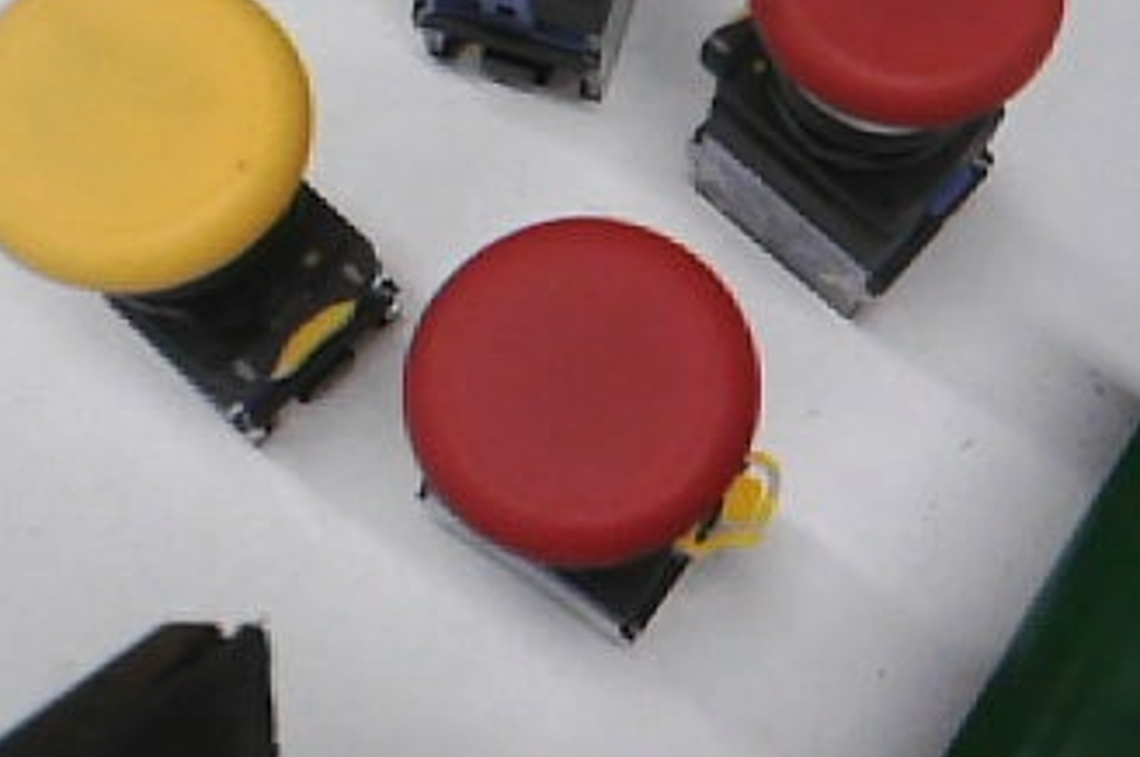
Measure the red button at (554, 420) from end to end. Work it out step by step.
Actual size ≈ 3.8 cm
Edge pixels: (460, 515), (708, 267)
Size in the image = √((708 − 460)² + (515 − 267)²) = 351 px
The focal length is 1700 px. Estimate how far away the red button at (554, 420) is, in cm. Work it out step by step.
Distance from the camera = focal length × actual size / size in the image = 1700 × 3.8 / 351 = 18.4 cm
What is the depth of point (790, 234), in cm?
25.2
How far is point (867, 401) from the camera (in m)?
0.262
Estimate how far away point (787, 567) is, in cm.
25.4
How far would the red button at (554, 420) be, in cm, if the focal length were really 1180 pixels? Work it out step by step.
Distance from the camera = focal length × actual size / size in the image = 1180 × 3.8 / 351 = 12.8 cm
